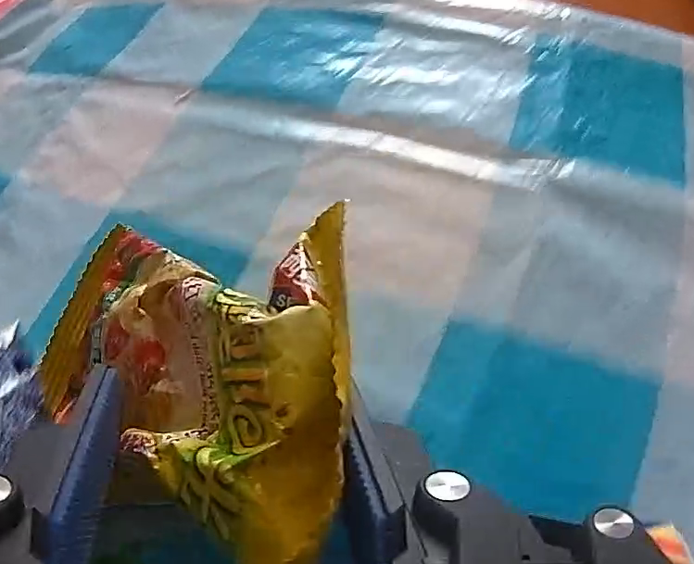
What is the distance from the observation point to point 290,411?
9.8 centimetres

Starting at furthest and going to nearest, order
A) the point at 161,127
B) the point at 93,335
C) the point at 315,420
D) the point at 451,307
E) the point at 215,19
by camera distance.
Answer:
the point at 215,19 > the point at 161,127 > the point at 451,307 > the point at 93,335 > the point at 315,420

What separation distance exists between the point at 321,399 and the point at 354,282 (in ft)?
0.178

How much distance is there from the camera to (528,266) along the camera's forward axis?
0.463 feet

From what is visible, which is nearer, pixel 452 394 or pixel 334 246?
pixel 334 246

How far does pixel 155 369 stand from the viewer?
111 millimetres

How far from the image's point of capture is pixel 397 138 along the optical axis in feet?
0.555

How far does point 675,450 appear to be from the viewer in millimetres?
112

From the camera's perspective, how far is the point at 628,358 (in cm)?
12.4

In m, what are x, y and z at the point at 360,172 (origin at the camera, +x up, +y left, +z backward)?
(0.032, -0.004, -0.165)

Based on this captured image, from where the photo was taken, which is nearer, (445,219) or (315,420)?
(315,420)

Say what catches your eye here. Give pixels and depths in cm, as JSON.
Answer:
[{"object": "crumpled yellow-green snack wrapper", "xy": [249, 382], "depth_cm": 10.1}]

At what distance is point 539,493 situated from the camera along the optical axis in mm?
114

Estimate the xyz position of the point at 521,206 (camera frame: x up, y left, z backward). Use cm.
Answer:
(1.9, -4.8, -15.0)

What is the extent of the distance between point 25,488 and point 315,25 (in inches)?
7.50

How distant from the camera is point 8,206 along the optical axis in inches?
7.28

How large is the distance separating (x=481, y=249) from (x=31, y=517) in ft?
0.390

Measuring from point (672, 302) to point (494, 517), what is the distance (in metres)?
0.087
